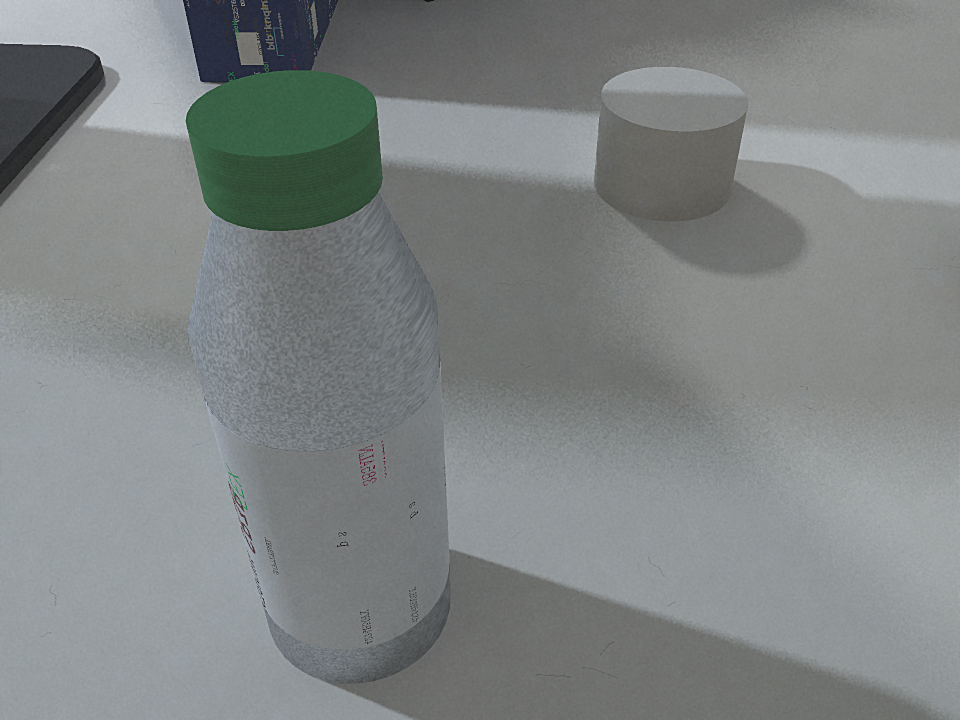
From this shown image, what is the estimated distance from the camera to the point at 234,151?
0.137m

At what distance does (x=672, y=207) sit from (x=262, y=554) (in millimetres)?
231

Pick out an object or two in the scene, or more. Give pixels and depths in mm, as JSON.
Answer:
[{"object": "cylinder", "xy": [668, 142], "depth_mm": 345}]

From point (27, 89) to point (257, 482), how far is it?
0.350 m

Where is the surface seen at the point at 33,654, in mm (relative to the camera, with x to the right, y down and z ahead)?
(-109, 72, 224)

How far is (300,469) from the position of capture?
0.553 ft

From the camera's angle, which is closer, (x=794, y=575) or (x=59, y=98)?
(x=794, y=575)

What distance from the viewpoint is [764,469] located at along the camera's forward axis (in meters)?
0.268

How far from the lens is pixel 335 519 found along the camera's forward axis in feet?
0.585

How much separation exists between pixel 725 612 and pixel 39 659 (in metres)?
0.169

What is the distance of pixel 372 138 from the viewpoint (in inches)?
5.75

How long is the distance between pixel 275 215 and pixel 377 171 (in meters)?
0.019

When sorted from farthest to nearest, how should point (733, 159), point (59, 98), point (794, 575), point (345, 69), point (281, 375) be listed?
1. point (345, 69)
2. point (59, 98)
3. point (733, 159)
4. point (794, 575)
5. point (281, 375)

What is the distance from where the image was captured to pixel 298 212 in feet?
0.468

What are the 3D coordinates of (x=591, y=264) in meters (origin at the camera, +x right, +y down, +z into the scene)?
(0.042, -0.036, 0.345)

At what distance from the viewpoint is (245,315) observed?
6.03 inches

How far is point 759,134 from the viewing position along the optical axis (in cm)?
42.1
